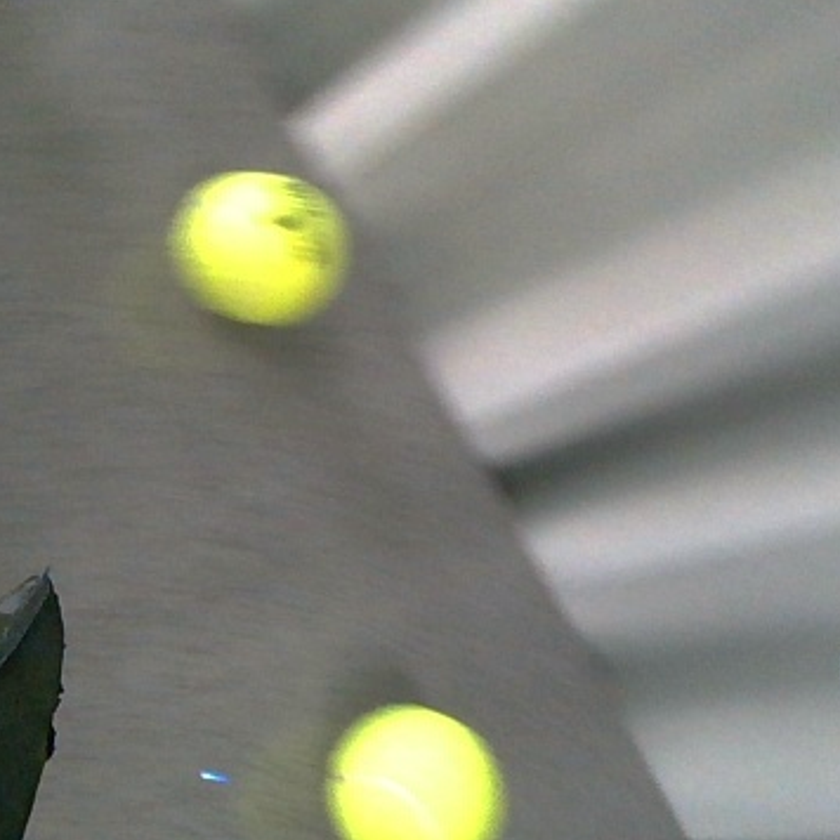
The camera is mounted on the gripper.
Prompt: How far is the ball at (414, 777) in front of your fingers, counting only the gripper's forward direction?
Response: 16 cm

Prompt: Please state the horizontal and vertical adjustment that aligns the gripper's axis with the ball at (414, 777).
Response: right: 1 cm, down: 24 cm

